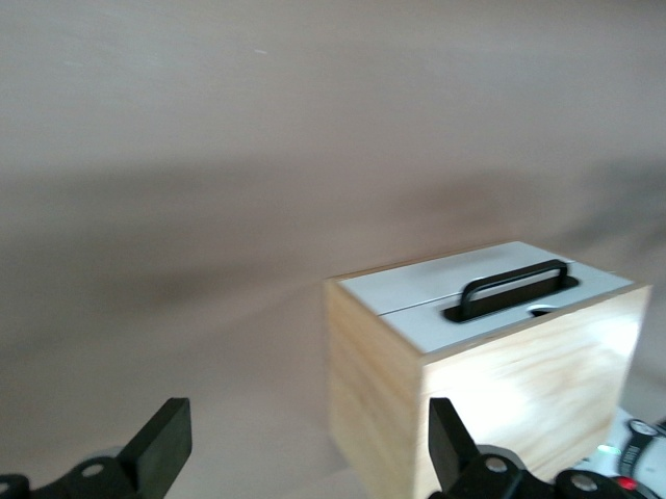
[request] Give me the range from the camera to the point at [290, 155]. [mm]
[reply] Around 450 mm
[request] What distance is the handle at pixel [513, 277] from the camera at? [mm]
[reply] Around 431 mm
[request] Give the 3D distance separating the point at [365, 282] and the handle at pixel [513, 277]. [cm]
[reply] Around 17.8 cm
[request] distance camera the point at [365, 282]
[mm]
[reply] Around 523 mm
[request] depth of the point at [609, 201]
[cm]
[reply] Around 74.5 cm
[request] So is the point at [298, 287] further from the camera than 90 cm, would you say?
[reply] No
